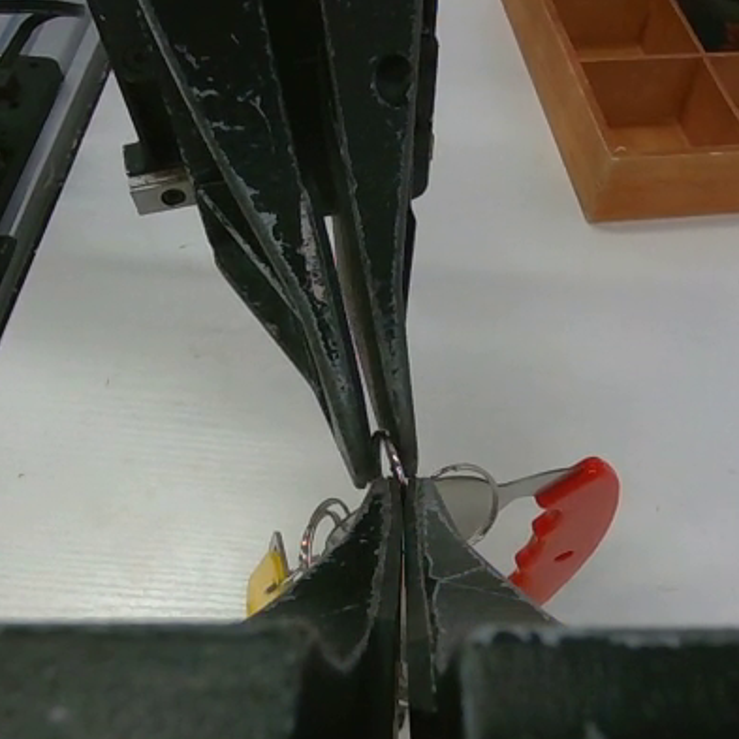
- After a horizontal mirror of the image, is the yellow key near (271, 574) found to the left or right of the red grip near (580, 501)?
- right
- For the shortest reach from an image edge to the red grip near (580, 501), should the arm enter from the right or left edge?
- right
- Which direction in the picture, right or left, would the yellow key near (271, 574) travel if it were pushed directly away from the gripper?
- left
